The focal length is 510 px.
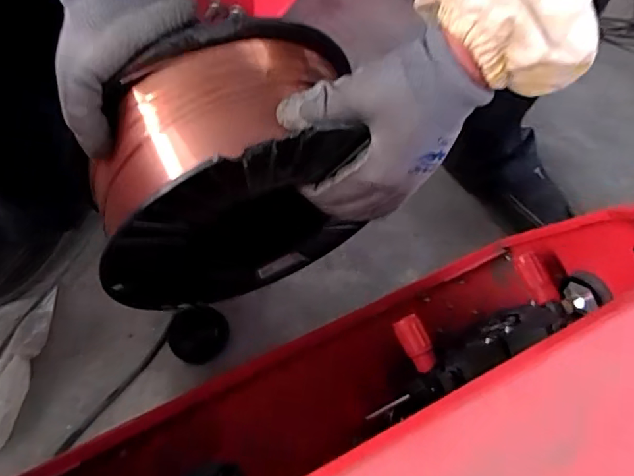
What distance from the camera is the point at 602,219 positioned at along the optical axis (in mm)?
447

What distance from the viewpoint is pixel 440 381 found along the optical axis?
0.416 m

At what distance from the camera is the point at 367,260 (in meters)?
0.672

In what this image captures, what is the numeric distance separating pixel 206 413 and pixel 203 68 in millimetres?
306

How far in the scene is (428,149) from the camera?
1.153ft

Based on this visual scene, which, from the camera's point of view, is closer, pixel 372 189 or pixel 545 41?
pixel 545 41

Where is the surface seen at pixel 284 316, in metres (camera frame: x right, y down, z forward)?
(-0.040, 0.097, 0.630)

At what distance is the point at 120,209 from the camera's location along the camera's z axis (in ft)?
1.196

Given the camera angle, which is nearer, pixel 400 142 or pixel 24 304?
pixel 400 142

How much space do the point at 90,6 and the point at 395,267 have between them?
0.470 meters

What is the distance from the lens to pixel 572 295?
20.34 inches

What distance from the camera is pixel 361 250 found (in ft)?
2.217

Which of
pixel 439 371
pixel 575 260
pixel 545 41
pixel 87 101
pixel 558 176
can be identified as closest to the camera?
pixel 545 41

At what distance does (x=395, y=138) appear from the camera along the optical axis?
34.1 centimetres

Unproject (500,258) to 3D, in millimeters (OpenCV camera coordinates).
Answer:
(198, 22, 571)

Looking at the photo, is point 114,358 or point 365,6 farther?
point 365,6

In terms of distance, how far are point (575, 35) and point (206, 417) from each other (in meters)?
0.410

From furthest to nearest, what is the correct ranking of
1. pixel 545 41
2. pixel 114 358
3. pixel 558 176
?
pixel 558 176
pixel 114 358
pixel 545 41

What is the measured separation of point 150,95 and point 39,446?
15.76 inches

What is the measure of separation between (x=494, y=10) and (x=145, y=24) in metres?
0.216

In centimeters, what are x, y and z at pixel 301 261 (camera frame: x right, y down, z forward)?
(-1.7, 2.4, 53.4)

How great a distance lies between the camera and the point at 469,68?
12.76 inches

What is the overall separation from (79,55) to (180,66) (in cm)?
6.6
